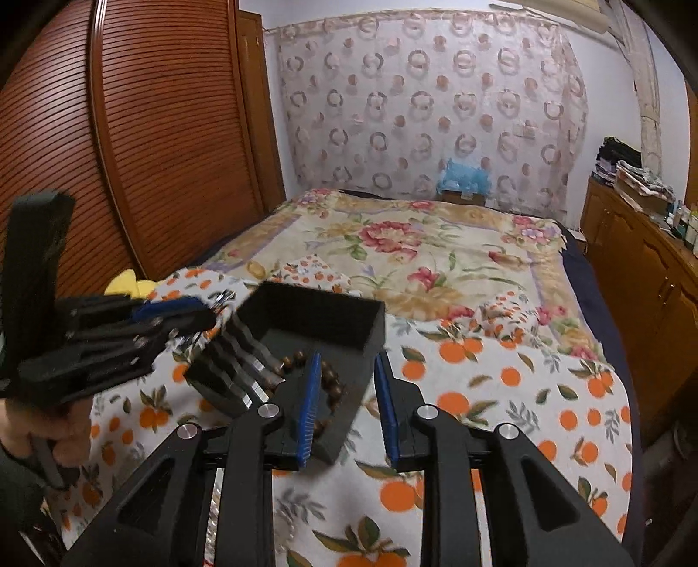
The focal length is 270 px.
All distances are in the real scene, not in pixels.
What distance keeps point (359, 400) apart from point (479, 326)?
1.485 ft

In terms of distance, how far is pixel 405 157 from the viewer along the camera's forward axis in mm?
1773

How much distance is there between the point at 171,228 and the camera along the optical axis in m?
0.847

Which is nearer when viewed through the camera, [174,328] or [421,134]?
[174,328]

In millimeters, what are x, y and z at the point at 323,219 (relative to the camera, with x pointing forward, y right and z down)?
(1223, -115, -350)

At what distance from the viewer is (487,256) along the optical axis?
0.873 m

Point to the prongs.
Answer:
(257, 364)

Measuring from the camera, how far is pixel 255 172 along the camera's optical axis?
3.963 ft

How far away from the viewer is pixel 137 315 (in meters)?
0.146

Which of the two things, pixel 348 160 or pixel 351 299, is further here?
pixel 348 160

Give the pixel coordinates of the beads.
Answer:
(327,379)

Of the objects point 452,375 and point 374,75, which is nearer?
point 452,375

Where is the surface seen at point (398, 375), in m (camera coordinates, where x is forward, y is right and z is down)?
(0.231, 0.045, 0.073)

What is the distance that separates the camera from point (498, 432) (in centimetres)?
6.4

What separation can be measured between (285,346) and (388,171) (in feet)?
6.334

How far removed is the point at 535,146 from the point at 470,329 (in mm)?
1632

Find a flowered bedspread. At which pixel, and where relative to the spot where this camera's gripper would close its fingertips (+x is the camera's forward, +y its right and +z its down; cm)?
[414,248], offset (82.6, 24.4, -20.4)

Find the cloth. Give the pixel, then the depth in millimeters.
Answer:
[480,392], 203 millimeters

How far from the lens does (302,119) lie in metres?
1.826

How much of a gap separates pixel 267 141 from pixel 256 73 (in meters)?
0.609

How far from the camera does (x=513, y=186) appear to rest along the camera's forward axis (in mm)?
1533
